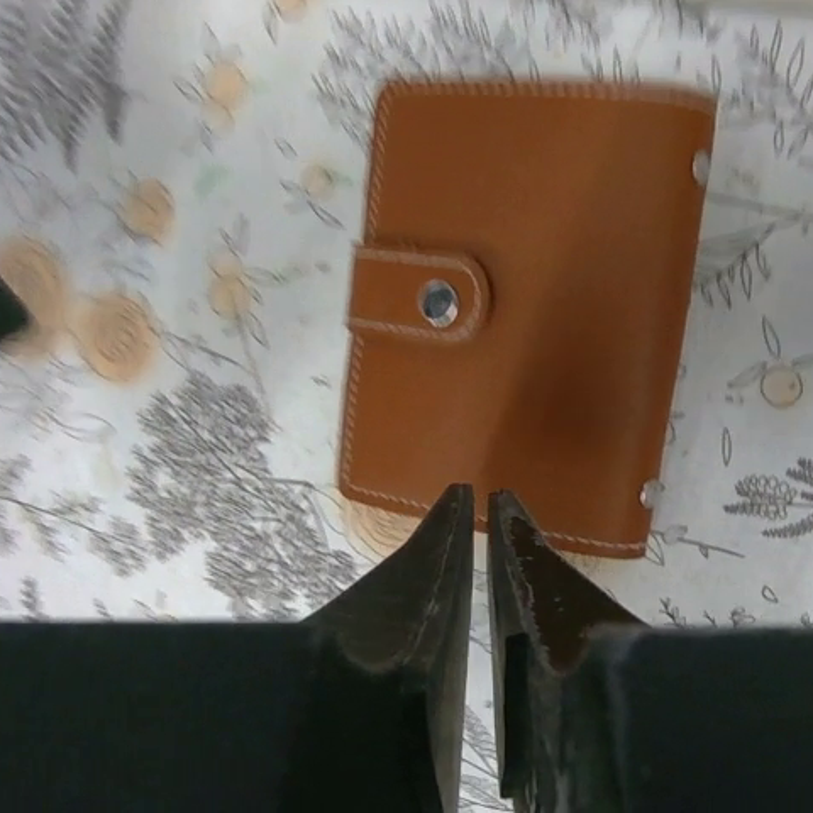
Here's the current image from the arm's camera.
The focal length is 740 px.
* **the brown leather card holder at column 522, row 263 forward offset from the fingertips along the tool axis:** 5.0 cm
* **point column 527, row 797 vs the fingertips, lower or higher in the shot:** lower
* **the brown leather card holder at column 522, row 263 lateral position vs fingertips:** right: 1.0 cm
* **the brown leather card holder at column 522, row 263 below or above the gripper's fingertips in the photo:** above
